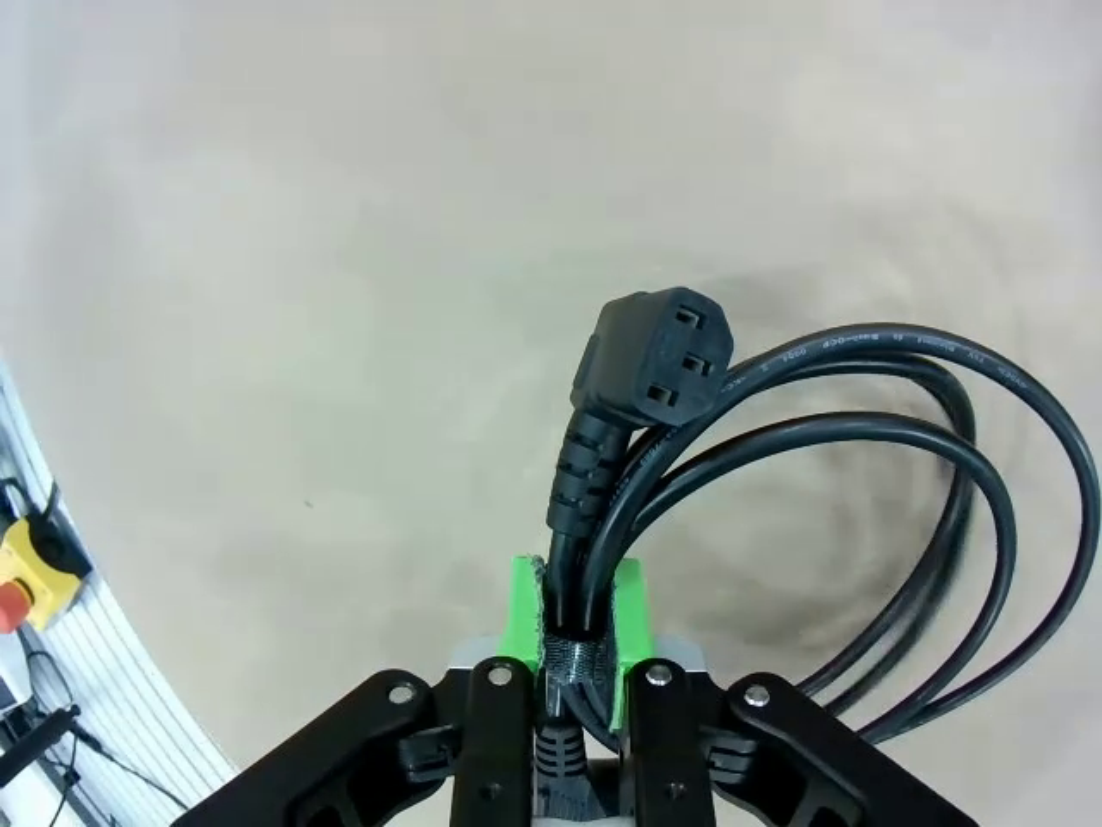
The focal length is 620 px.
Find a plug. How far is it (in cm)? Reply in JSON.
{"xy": [660, 348], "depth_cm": 11.0}
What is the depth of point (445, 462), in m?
0.20
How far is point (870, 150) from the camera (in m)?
0.17
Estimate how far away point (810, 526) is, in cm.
19.0
